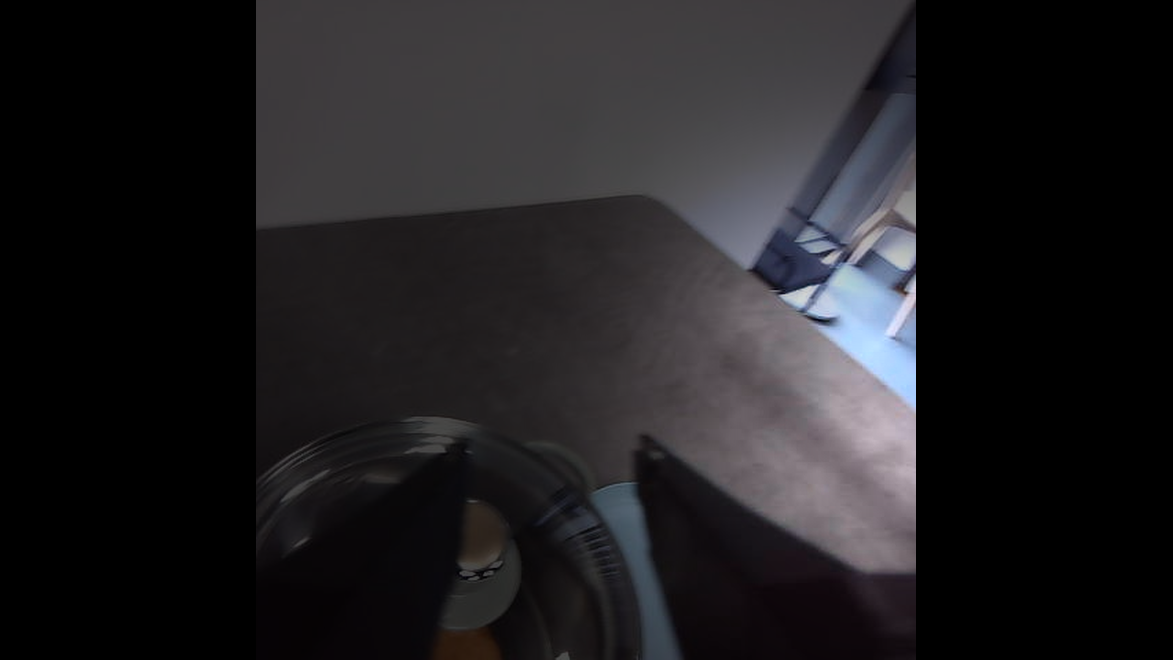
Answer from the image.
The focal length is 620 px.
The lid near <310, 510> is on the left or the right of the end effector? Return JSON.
{"estimate": "left"}
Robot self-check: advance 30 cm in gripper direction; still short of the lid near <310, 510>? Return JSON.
{"estimate": false}
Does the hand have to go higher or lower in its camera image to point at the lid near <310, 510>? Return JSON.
{"estimate": "down"}
